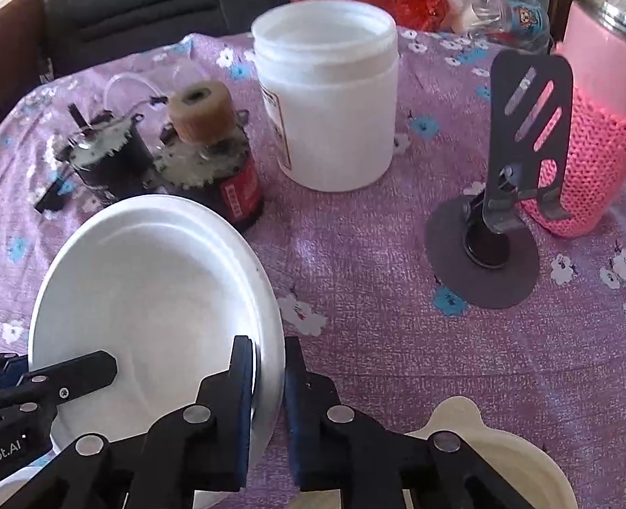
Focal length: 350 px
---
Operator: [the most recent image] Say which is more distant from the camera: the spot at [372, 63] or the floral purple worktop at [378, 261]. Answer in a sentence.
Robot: That would be the floral purple worktop at [378, 261].
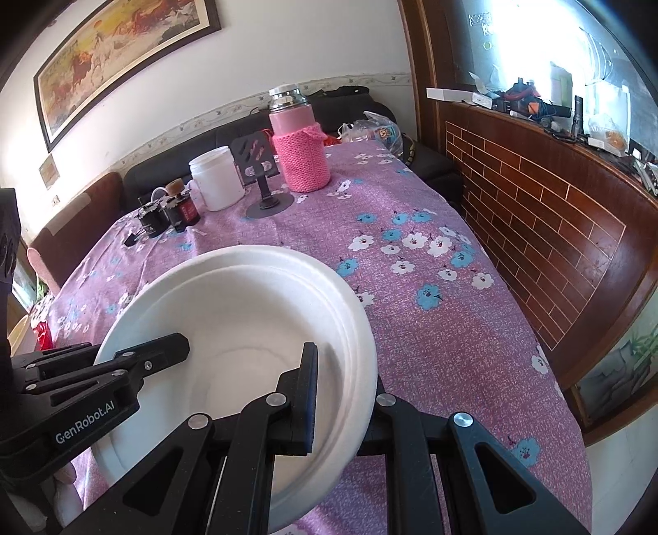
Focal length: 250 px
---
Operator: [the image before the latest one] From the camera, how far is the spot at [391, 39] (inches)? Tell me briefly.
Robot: Depth: 6.1 inches.
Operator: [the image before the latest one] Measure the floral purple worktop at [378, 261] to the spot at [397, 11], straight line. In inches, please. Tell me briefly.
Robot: Straight line: 34.2 inches.
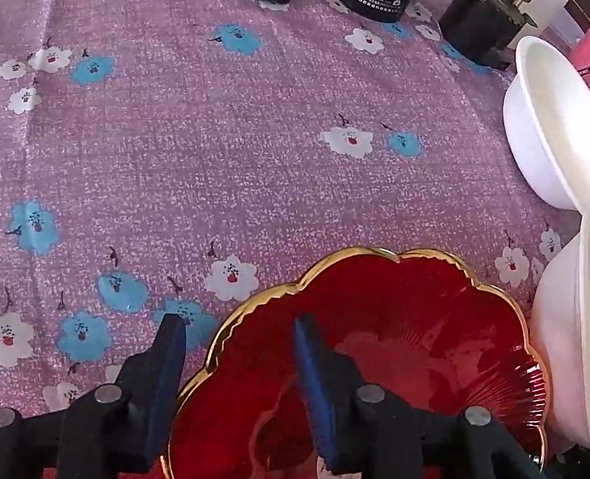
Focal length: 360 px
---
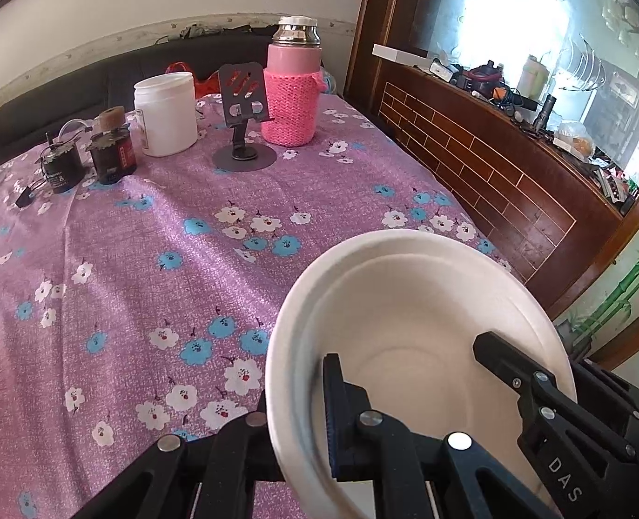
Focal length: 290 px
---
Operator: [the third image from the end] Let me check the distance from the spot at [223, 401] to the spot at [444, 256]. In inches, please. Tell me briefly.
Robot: roughly 8.7 inches
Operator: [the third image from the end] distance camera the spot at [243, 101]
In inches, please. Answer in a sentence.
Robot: The camera is 50.2 inches from the spot at [243, 101].
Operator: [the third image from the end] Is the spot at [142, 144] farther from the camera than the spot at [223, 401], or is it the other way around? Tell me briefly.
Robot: The spot at [142, 144], I'd say.
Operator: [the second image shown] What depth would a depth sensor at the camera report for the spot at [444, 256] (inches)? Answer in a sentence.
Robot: The spot at [444, 256] sits about 8.8 inches away.
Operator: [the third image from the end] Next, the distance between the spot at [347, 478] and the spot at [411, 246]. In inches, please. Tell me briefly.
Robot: 8.6 inches
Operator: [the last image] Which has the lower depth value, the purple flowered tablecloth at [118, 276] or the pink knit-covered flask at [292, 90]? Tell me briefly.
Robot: The purple flowered tablecloth.
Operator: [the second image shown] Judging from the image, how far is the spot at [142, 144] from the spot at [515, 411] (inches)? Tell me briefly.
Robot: Just about 86.7 inches.
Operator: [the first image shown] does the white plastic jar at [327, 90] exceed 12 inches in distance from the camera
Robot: Nope.
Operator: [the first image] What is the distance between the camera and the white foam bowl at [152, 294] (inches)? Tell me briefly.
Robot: Approximately 6.0 inches.
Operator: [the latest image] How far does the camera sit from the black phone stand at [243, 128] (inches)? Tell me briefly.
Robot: Estimated at 13.1 inches.
